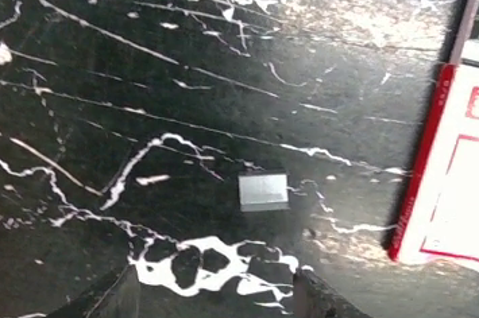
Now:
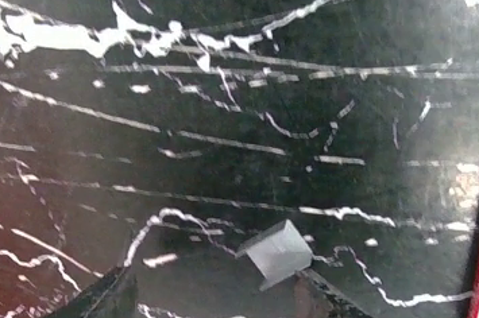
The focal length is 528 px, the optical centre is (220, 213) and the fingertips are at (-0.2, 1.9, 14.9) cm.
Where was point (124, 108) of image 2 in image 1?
[151, 40]
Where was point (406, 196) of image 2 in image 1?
[362, 143]
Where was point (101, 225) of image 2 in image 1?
[104, 142]
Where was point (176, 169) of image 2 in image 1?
[185, 98]
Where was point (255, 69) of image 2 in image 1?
[268, 26]
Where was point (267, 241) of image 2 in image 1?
[254, 181]
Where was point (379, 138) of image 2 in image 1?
[350, 95]
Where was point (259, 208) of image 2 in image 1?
[248, 141]
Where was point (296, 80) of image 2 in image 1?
[297, 39]
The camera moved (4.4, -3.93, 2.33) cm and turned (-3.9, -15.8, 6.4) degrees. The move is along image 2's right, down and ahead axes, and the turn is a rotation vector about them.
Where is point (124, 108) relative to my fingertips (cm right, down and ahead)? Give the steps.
In image 1: (151, 40)
Lens distortion: small
Without the rotation = (151, 40) rotated by (3.9, 15.8, -6.4) degrees = (276, 0)
Disparity in x = 276 - 124 = 152 px
Pixels from centre = 276 - 220 = 56 px
Depth = (focal length * move right - pixels from centre * move ahead) / disparity = (528 * 4.4 - 56 * 2.33) / 152 = (2323.2 - 130.48) / 152 = 2192.72 / 152 = 14.4 cm
Right of the camera = (x - centre x) * depth / focal length = (124 - 220) * 14.4 / 528 = -2.6 cm
Down from the camera = (y - centre y) * depth / focal length = (108 - 213) * 14.4 / 528 = -2.9 cm
Offset = (right, down, depth) - fingertips = (-2.6, -2.9, 14.4) - (-0.2, 1.9, 14.9) = (-2.4, -4.8, -0.5) cm
If I closed now, would that point be between the fingertips? no
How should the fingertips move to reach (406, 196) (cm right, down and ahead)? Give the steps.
In image 1: (362, 143)
Lens distortion: small
Without the rotation = (362, 143) rotated by (3.9, 15.8, -6.4) degrees = (526, 68)
Disparity in y = 68 - 196 = -128 px
Pixels from centre = 68 - 213 = -145 px
Depth = (focal length * move down - pixels from centre * move ahead) / disparity = (528 * (-3.93) - (-145) * 2.33) / (-128) = (-2075.04 - (-337.85)) / (-128) = -1737.19 / (-128) = 13.6 cm
Right of the camera = (x - centre x) * depth / focal length = (406 - 220) * 13.6 / 528 = 4.8 cm
Down from the camera = (y - centre y) * depth / focal length = (196 - 213) * 13.6 / 528 = -0.4 cm
Offset = (right, down, depth) - fingertips = (4.8, -0.4, 13.6) - (-0.2, 1.9, 14.9) = (5.0, -2.3, -1.3) cm
If I closed now, would that point be between the fingertips? no
